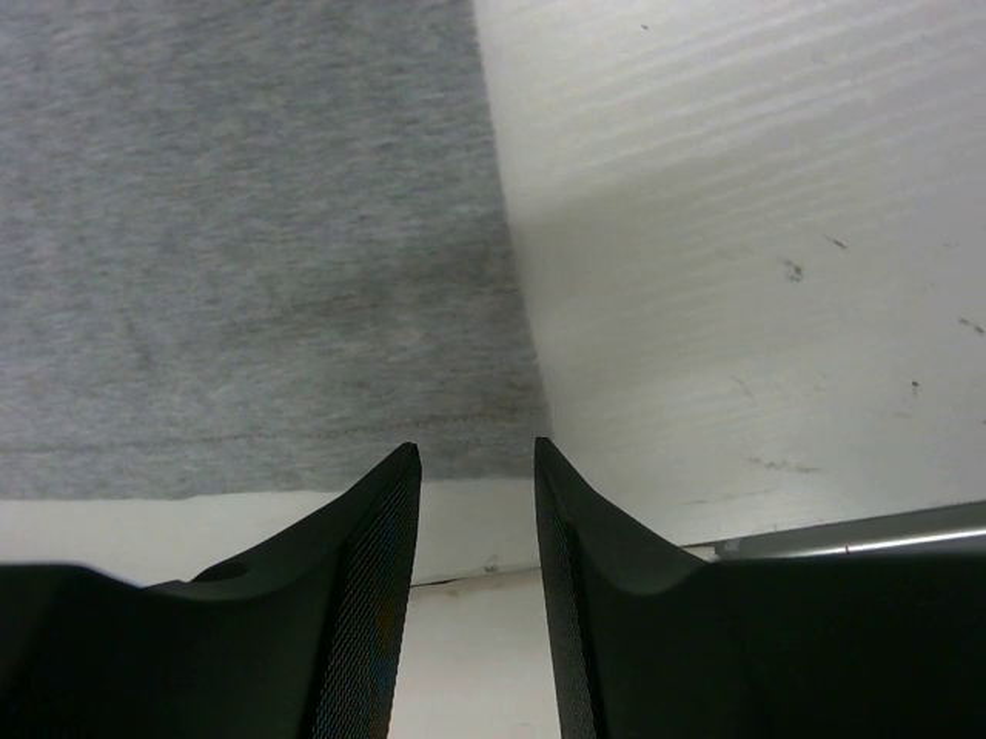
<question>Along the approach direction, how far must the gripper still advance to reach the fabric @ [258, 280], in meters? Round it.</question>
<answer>0.04</answer>
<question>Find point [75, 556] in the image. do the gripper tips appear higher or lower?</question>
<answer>higher</answer>
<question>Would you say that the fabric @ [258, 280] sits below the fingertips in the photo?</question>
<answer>no</answer>
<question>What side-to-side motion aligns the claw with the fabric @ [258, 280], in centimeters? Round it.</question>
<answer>6 to the left</answer>
